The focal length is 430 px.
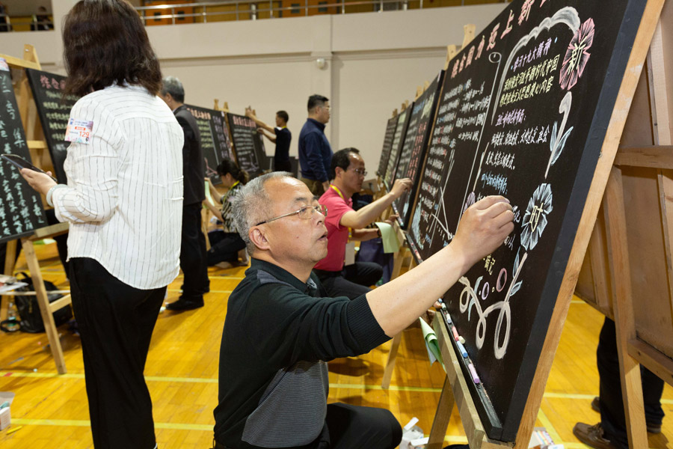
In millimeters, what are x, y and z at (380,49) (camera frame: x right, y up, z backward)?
(931, 3654, -9062)

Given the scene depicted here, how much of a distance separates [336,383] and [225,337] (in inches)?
64.0

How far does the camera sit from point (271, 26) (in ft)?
30.3

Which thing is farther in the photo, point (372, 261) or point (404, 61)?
point (404, 61)

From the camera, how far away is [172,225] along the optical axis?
1736 mm

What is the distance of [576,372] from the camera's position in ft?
9.09

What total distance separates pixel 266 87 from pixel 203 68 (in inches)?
61.1

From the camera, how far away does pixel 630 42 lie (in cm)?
71

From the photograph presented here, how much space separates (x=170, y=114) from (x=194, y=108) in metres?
4.40

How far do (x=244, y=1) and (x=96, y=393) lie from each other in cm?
1016

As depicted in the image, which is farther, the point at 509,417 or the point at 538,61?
the point at 538,61

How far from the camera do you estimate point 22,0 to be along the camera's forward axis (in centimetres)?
1162

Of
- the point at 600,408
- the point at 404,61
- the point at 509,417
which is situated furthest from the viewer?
the point at 404,61

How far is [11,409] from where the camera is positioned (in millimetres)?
2359

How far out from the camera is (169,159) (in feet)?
5.41

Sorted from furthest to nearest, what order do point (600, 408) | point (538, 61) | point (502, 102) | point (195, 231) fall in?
point (195, 231) > point (600, 408) > point (502, 102) > point (538, 61)

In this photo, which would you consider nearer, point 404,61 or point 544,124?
point 544,124

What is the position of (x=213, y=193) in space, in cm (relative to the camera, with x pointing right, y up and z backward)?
(-149, 38, -525)

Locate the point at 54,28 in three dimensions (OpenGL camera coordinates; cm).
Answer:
(-640, 446, -984)

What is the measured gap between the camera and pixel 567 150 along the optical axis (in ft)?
2.68

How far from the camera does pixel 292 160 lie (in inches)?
377

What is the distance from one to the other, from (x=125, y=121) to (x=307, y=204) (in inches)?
28.8

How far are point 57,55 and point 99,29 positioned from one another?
10789 millimetres
